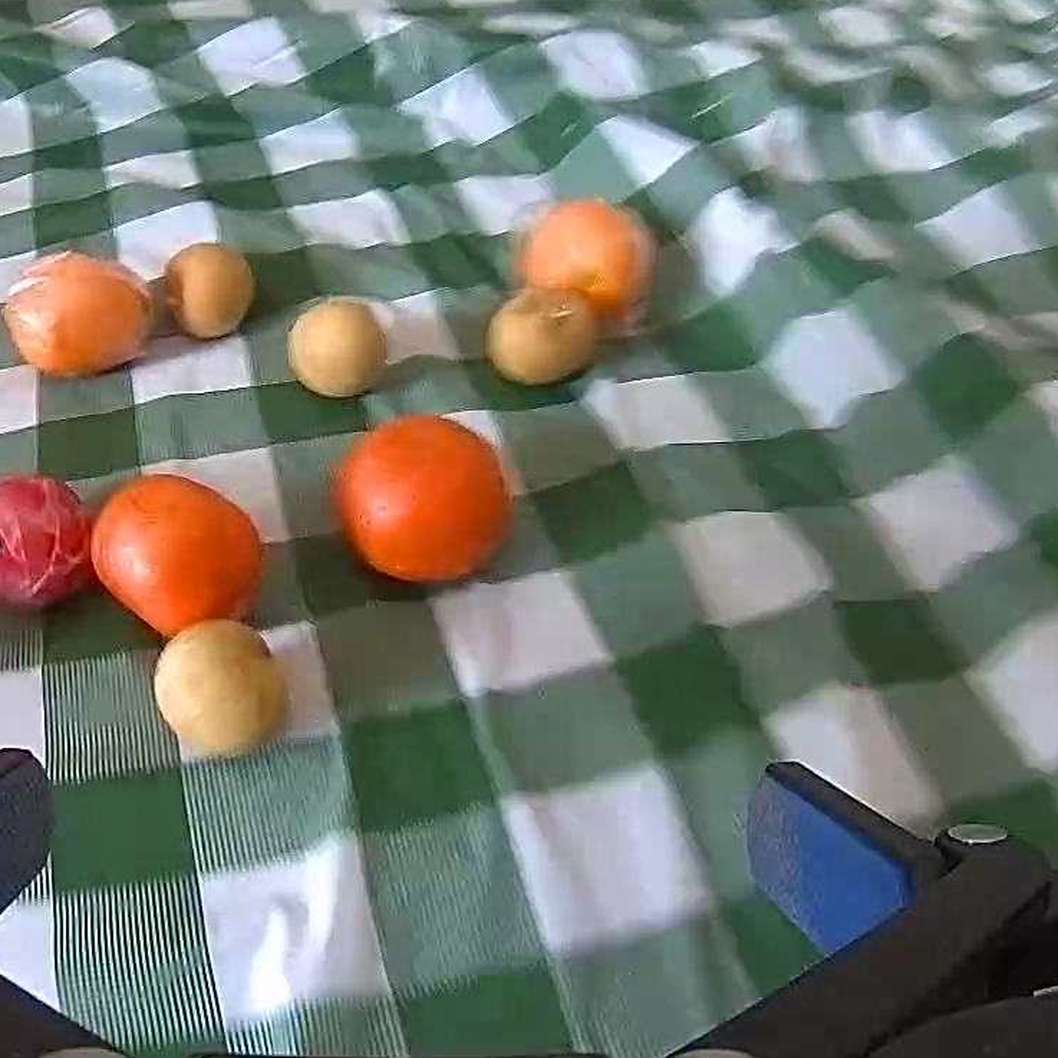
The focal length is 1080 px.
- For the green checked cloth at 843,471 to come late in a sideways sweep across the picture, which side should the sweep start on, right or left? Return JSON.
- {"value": "left"}
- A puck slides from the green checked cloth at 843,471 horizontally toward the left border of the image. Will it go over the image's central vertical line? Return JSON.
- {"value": "yes"}
